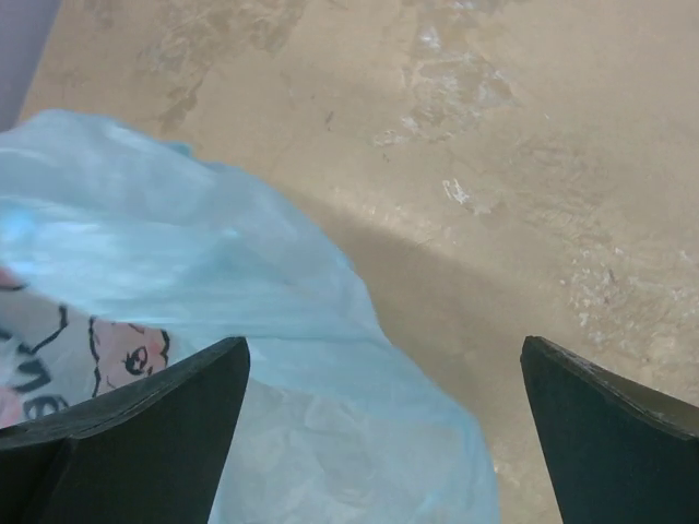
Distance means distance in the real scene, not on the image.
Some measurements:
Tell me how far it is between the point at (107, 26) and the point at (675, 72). About 61.3 centimeters
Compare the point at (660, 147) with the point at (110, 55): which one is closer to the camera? The point at (660, 147)
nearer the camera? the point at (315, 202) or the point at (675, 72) The point at (675, 72)
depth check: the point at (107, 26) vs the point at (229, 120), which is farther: The point at (107, 26)
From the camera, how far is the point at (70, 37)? About 63.6 centimeters
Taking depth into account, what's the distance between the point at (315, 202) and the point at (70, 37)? About 45.4 centimeters
